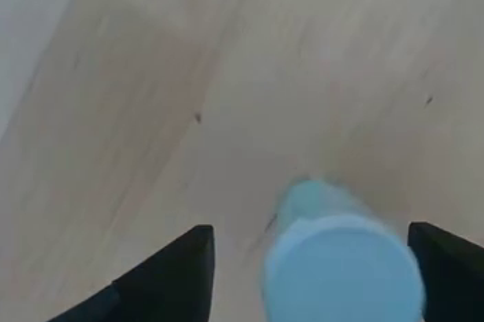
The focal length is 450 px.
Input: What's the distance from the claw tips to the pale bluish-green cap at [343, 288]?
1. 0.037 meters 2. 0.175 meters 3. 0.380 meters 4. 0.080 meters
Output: 1
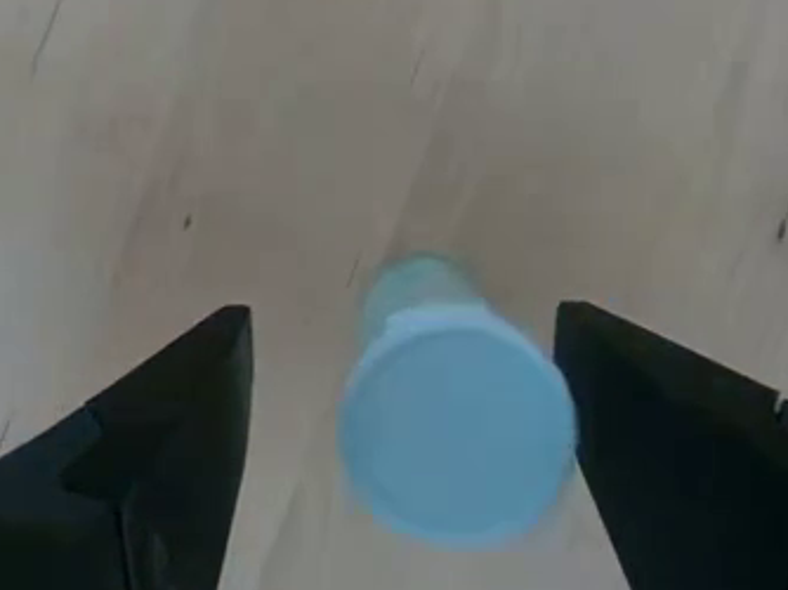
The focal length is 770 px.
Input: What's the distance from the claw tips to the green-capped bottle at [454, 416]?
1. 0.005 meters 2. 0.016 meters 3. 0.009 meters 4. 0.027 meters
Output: 4
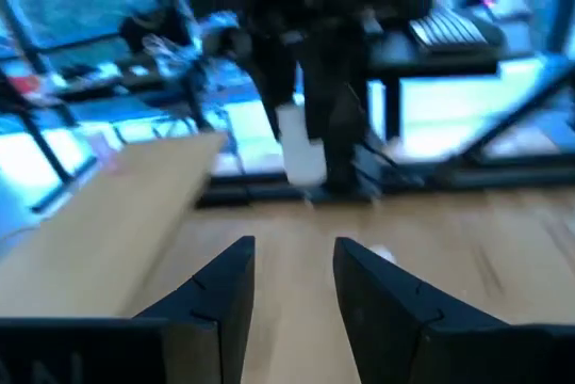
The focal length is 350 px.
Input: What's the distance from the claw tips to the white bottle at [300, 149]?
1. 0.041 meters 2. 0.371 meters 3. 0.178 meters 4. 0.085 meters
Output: 3
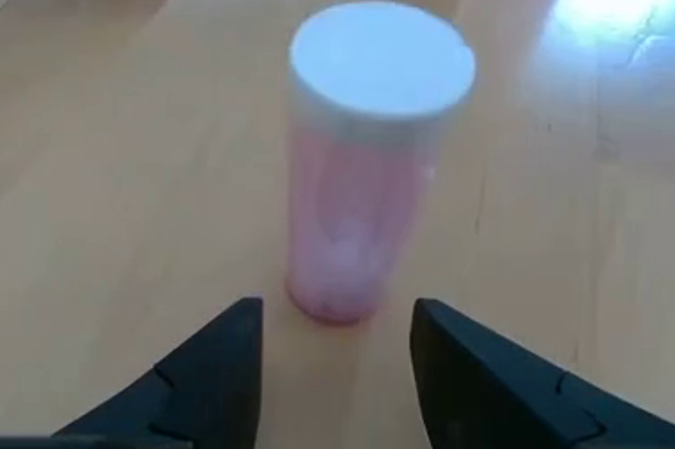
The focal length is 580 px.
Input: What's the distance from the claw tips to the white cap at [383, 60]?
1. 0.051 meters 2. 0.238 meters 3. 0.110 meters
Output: 1
